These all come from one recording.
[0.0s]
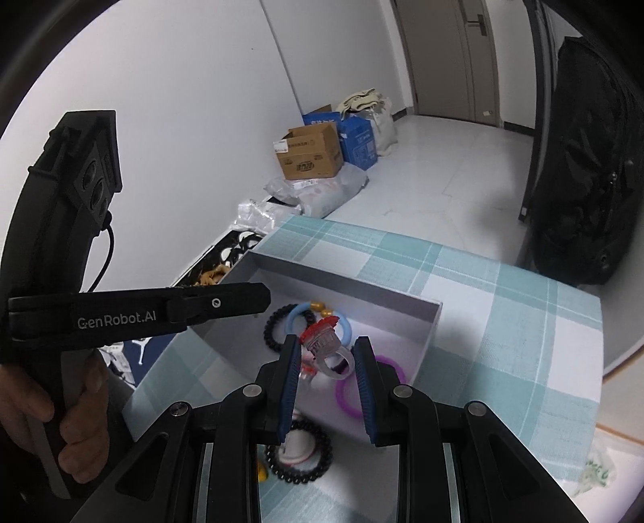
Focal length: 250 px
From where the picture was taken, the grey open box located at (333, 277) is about 19 centimeters away.
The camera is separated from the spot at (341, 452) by 15 centimeters.
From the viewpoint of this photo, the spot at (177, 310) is 8 centimeters away.
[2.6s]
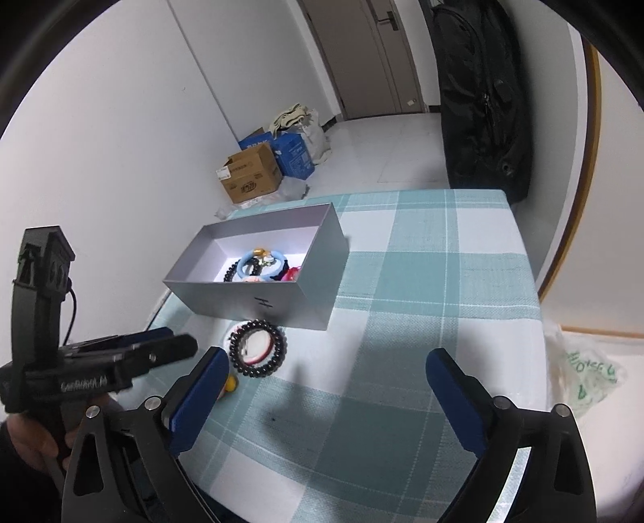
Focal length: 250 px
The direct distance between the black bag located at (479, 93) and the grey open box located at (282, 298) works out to 39 centimeters.
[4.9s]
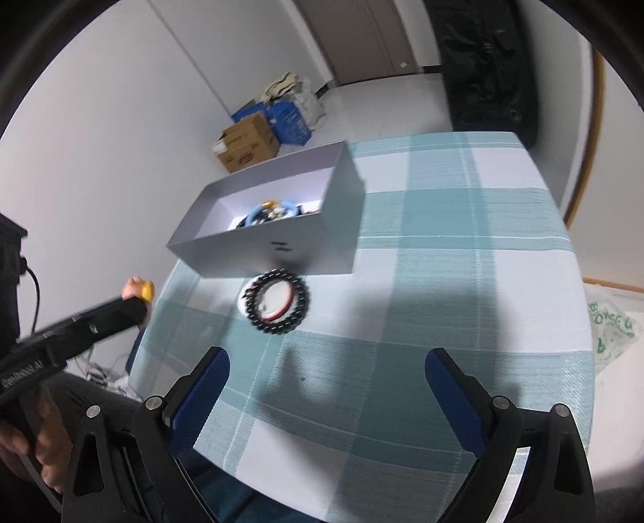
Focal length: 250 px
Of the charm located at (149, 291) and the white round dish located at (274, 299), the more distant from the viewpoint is the white round dish.
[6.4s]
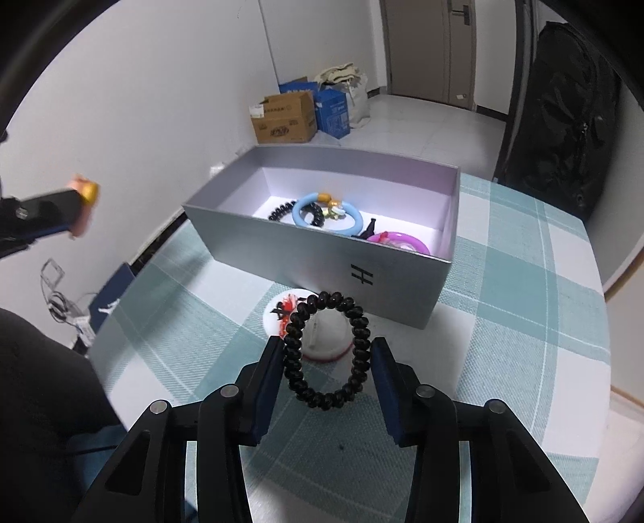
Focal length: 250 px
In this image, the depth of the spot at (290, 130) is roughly 96 centimeters.
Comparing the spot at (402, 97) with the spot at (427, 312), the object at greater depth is the spot at (402, 97).
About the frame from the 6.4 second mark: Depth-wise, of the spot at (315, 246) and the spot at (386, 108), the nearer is the spot at (315, 246).
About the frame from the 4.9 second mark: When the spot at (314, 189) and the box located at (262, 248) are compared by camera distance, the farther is the spot at (314, 189).
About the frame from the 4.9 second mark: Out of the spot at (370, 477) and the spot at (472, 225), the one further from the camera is the spot at (472, 225).
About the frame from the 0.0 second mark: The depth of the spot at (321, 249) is 30 centimeters.
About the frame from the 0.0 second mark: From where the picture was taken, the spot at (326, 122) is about 99 centimeters away.
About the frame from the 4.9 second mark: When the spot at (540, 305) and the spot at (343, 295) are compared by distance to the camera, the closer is the spot at (540, 305).
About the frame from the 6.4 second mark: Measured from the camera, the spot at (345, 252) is 12 centimeters away.
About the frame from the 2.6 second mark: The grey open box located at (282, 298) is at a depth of 18 centimeters.
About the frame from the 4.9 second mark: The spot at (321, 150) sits 20 centimeters from the camera.
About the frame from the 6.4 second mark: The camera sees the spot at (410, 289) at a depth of 12 centimeters.
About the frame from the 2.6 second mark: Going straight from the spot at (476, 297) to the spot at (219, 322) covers 25 centimeters.
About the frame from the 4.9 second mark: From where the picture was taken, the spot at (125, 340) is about 75 centimeters away.
